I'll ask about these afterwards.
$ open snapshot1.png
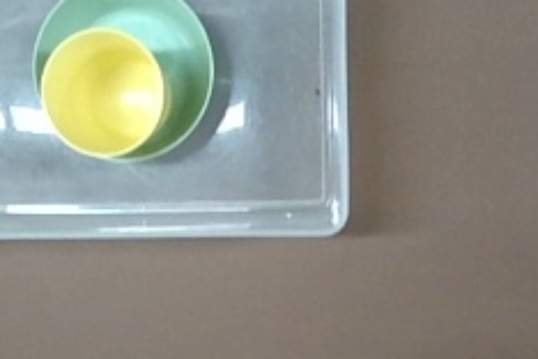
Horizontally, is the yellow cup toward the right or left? left
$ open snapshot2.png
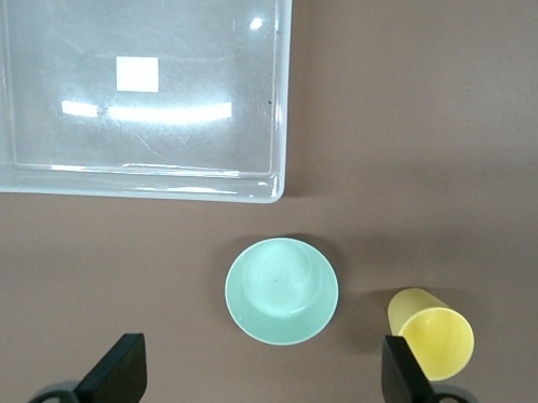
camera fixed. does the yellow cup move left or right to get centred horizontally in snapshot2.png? left
